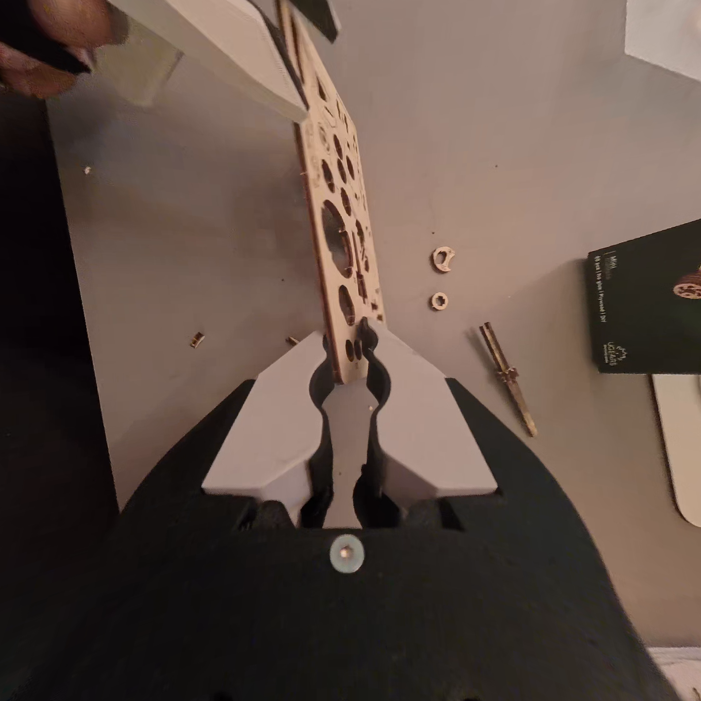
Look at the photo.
Question: Compared with pixel (80, 329), is pixel (539, 481) farther from the camera?
Answer: no

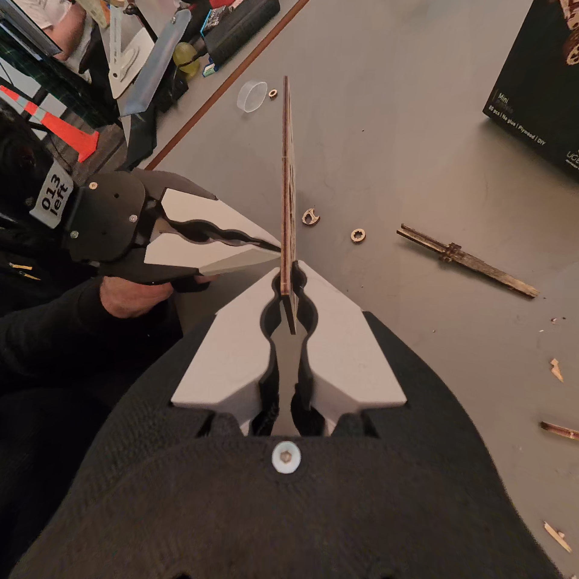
Question: Compared with pixel (316, 457), is pixel (348, 194) farther from the camera?
Answer: yes

